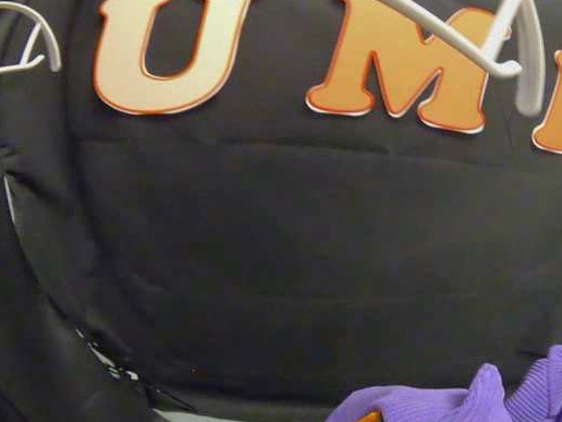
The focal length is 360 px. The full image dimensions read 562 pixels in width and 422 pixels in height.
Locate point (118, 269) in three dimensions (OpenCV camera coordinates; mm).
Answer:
(-402, 137, 766)

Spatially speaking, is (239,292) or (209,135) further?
(239,292)

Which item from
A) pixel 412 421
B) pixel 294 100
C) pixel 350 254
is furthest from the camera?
pixel 350 254

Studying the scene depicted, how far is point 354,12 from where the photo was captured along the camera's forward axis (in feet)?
1.64

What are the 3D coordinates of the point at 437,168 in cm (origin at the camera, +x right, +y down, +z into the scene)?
(30.1, -10.2, 63.4)

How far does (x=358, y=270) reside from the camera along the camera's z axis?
0.76 metres

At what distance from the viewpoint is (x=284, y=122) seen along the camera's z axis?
0.62 meters

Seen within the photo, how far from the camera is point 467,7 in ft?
1.57

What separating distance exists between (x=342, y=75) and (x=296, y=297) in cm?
54.9

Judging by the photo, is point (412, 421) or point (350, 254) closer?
point (412, 421)

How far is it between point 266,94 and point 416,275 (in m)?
0.55

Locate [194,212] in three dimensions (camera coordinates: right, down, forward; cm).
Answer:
(-17.9, -0.2, 70.0)

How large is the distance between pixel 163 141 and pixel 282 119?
22.8 centimetres

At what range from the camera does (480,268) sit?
711 millimetres

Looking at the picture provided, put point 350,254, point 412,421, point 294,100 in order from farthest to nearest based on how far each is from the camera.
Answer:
1. point 350,254
2. point 294,100
3. point 412,421

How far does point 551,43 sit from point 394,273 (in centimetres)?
69.4

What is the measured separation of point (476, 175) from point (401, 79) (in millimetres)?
275

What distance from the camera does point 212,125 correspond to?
24.63 inches

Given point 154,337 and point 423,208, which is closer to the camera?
point 423,208

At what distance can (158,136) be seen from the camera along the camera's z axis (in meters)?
0.63

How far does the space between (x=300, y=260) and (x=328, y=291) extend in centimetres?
11.9

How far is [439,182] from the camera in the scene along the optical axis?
645mm

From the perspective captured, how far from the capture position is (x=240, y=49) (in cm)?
55.4
